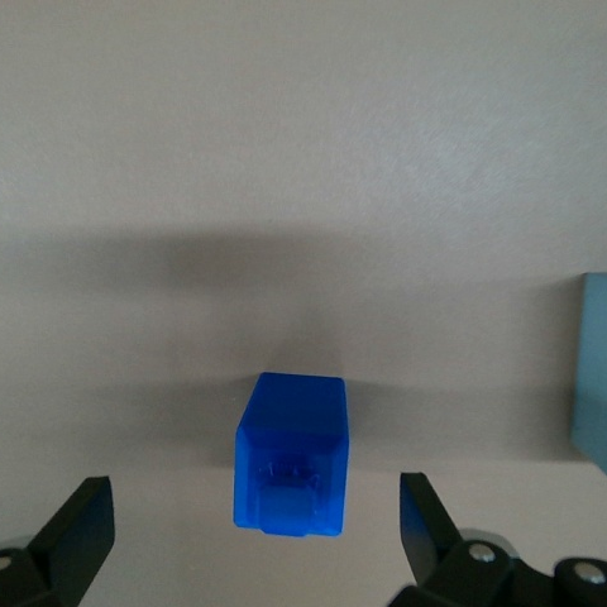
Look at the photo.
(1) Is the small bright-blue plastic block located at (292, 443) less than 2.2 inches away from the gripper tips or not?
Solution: yes
